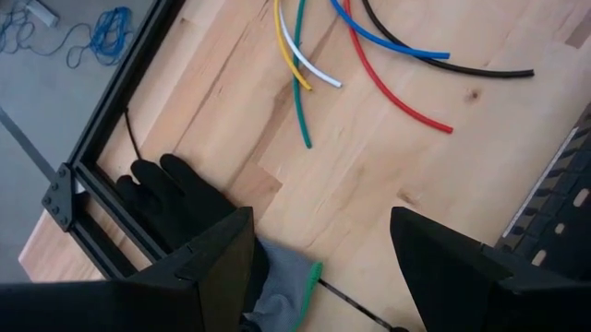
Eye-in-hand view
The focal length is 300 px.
Query: Cropping away the half of the image with the glove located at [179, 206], which half would be kept, right or left?
Result: right
Query: Is the glove most distant from the right or left edge of the photo?
Result: right
